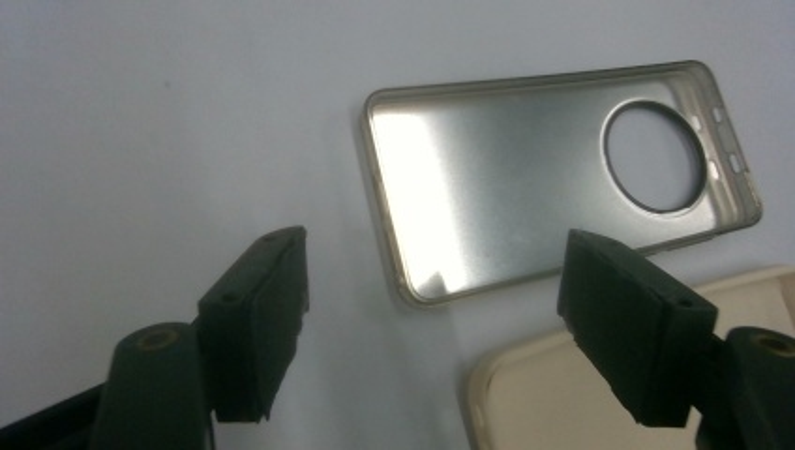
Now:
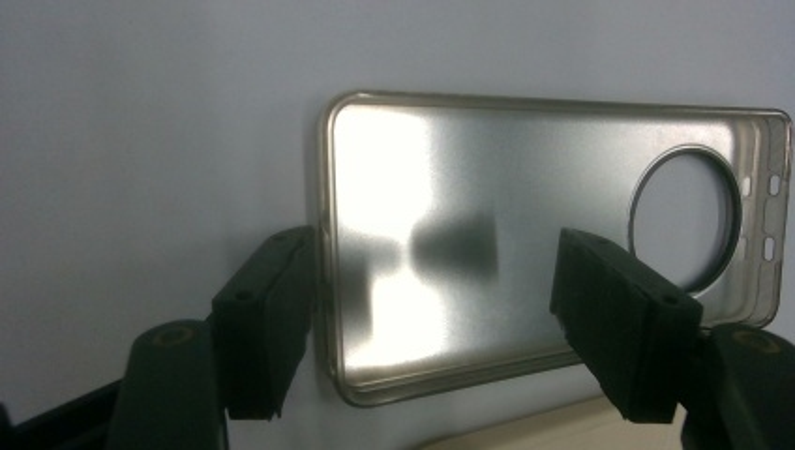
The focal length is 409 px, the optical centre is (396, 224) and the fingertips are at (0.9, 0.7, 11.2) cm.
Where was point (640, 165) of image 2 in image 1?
[598, 121]
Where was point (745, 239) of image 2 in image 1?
[712, 161]
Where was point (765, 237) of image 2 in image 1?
[728, 155]
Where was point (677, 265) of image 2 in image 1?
[665, 192]
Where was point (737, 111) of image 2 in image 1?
[661, 67]
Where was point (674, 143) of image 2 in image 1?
[620, 101]
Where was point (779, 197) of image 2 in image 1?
[724, 123]
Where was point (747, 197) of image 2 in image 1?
[700, 130]
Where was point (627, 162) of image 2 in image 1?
[587, 120]
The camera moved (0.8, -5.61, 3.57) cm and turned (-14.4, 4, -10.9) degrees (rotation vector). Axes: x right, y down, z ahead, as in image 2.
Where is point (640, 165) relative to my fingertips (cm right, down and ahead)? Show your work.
In image 1: (598, 121)
Lens distortion: small
Without the rotation = (598, 121) rotated by (14.4, -4, 10.9) degrees = (606, 50)
Parallax in y = 50 − 165 = -115 px
Pixels from centre = 50 − 224 = -174 px
Depth = (focal length × move down − pixels from centre × move ahead) ÷ parallax = (409 × (-5.61) − (-174) × 3.57) ÷ (-115) = (-2294.49 − (-621.18)) ÷ (-115) = -1673.31 ÷ (-115) = 14.6 cm
Right of the camera = (x − centre x) × depth ÷ focal length = (640 − 396) × 14.6 ÷ 409 = 8.7 cm
Down from the camera = (y − centre y) × depth ÷ focal length = (165 − 224) × 14.6 ÷ 409 = -2.1 cm
Offset = (right, down, depth) − fingertips = (8.7, -2.1, 14.6) − (0.9, 0.7, 11.2) = (7.8, -2.8, 3.4) cm
Would the fingertips close on that exact spot? no
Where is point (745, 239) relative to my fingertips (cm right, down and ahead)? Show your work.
In image 1: (712, 161)
Lens distortion: small
Without the rotation = (712, 161) rotated by (14.4, -4, 10.9) degrees = (699, 117)
Parallax in y = 117 − 239 = -122 px
Pixels from centre = 117 − 224 = -107 px
Depth = (focal length × move down − pixels from centre × move ahead) ÷ parallax = (409 × (-5.61) − (-107) × 3.57) ÷ (-122) = (-2294.49 − (-381.99)) ÷ (-122) = -1912.5 ÷ (-122) = 15.7 cm
Right of the camera = (x − centre x) × depth ÷ focal length = (745 − 396) × 15.7 ÷ 409 = 13.4 cm
Down from the camera = (y − centre y) × depth ÷ focal length = (239 − 224) × 15.7 ÷ 409 = 0.6 cm
Offset = (right, down, depth) − fingertips = (13.4, 0.6, 15.7) − (0.9, 0.7, 11.2) = (12.5, -0.1, 4.5) cm
Would the fingertips close on that exact spot? no
